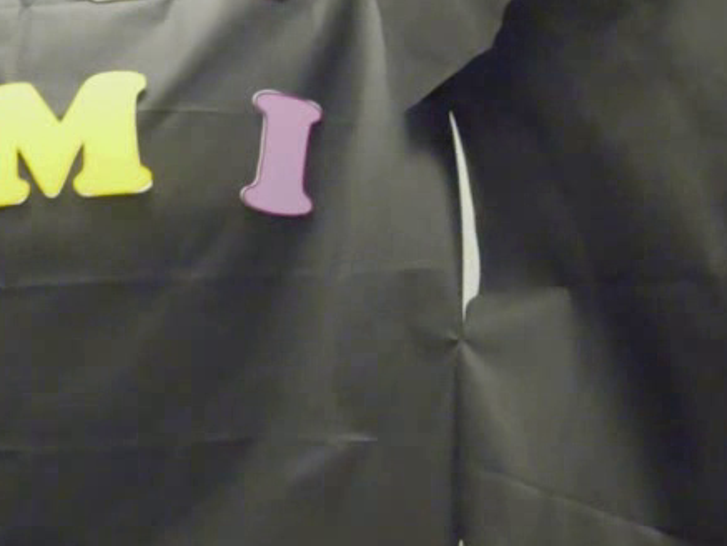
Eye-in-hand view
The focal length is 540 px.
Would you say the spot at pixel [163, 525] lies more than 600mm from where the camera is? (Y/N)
Y
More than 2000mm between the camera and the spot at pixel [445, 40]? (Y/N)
N
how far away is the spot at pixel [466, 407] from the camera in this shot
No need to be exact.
1014mm
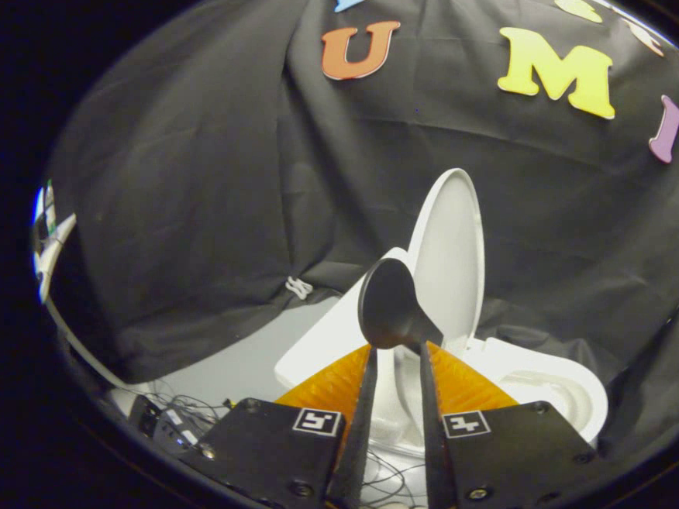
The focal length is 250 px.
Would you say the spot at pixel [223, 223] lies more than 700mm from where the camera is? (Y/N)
Y
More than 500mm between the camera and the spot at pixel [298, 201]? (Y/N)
Y
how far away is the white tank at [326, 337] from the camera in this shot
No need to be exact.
319mm
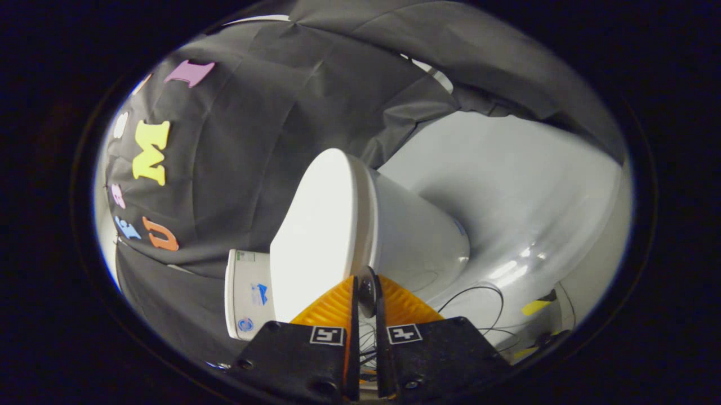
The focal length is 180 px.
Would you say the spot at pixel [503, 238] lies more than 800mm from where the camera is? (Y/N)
N
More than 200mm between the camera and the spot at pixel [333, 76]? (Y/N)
Y
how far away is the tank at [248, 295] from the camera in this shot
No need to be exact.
361mm
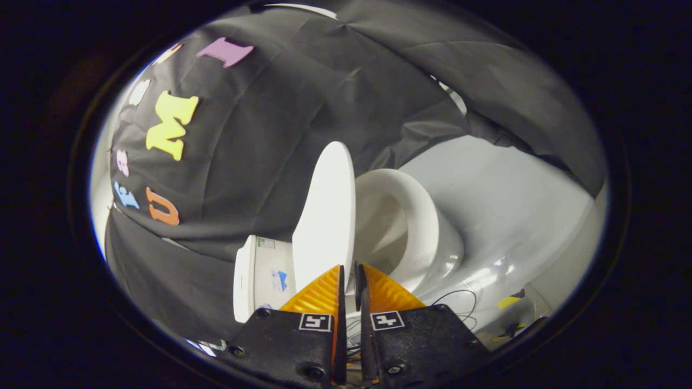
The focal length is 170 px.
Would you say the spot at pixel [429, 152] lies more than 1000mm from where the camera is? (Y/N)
N
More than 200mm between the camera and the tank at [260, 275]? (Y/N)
Y
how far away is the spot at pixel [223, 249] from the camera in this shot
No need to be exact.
1080mm
